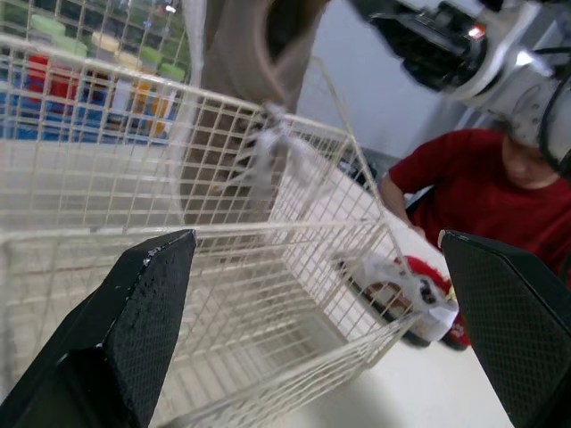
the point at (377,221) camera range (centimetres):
26.7
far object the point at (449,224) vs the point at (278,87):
point at (449,224)
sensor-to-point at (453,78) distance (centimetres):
26.8
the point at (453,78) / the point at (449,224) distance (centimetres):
74.3
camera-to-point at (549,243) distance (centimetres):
85.3
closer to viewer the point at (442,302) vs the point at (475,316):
point at (475,316)
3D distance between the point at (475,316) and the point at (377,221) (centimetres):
18.5
